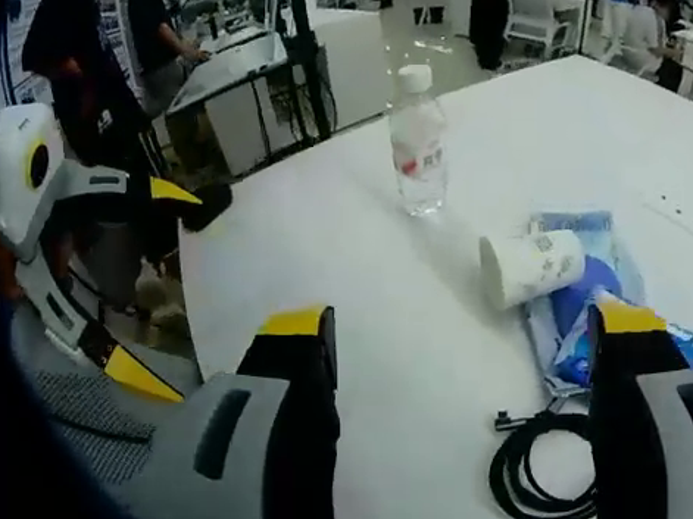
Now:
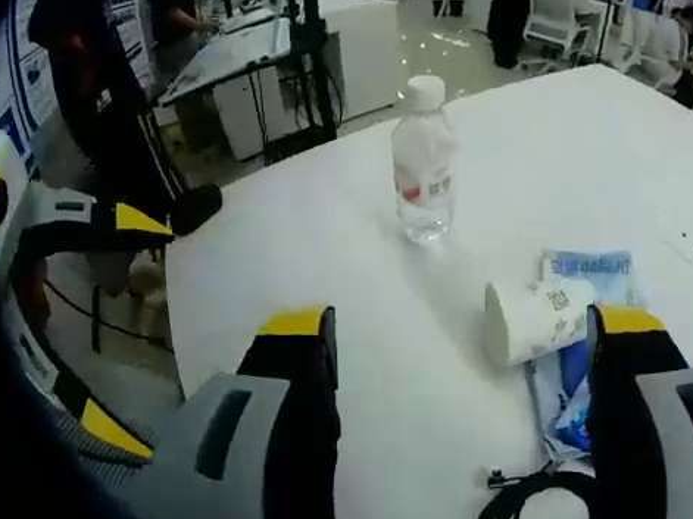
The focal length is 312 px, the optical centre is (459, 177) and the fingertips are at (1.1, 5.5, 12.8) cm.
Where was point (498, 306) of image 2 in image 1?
[493, 258]
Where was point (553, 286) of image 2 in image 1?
[539, 234]
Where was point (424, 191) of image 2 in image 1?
[420, 164]
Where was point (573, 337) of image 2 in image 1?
[561, 279]
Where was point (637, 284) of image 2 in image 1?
[620, 239]
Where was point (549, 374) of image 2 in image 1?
[543, 318]
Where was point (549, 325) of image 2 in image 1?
[537, 267]
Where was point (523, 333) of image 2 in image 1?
[515, 276]
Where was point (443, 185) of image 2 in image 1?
[436, 157]
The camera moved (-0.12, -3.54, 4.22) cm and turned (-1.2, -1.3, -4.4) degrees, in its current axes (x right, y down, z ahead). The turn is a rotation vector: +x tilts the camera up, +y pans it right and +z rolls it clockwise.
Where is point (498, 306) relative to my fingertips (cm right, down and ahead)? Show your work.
Match in image 1: (493, 258)
Lens distortion: too large to triangulate
Depth: about 21.2 cm
Right of the camera: about 2.8 cm
Down from the camera: about 9.4 cm
Offset = (right, down, depth) - fingertips = (2.8, 9.4, 21.2) - (1.1, 5.5, 12.8) = (1.7, 3.9, 8.4) cm
Between the fingers? no
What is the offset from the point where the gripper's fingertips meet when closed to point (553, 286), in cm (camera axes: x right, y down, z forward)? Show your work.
Match in image 1: (539, 234)
Lens distortion: too large to triangulate
Depth: about 22.7 cm
Right of the camera: about 7.4 cm
Down from the camera: about 8.6 cm
Offset = (right, down, depth) - fingertips = (7.4, 8.6, 22.7) - (1.1, 5.5, 12.8) = (6.3, 3.1, 9.9) cm
Between the fingers? no
